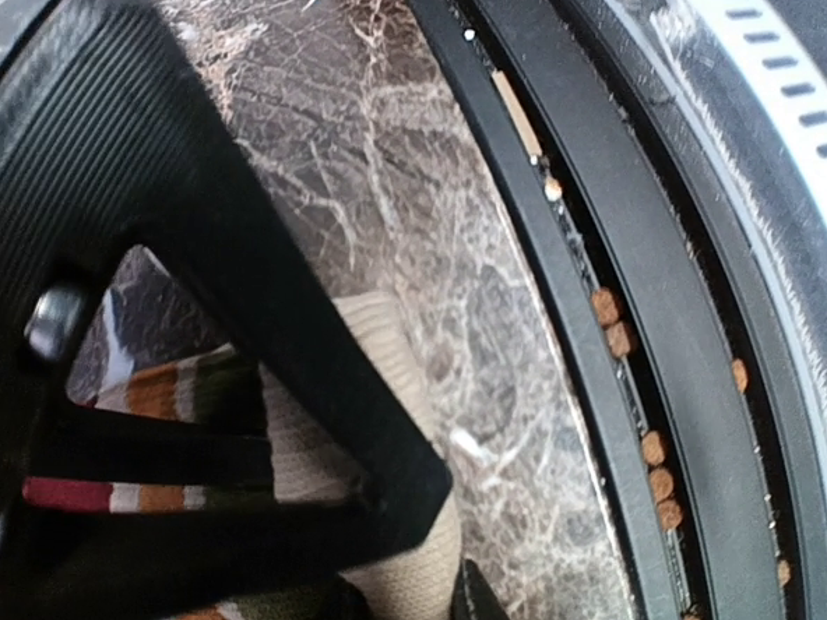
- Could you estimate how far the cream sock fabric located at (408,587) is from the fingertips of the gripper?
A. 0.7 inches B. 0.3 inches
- A
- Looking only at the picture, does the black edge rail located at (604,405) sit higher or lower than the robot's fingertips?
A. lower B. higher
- B
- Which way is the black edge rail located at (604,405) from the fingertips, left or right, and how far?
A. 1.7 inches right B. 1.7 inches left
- A
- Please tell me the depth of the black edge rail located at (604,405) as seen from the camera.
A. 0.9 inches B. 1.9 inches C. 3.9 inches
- C
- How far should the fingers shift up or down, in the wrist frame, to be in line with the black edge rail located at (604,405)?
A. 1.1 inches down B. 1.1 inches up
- B
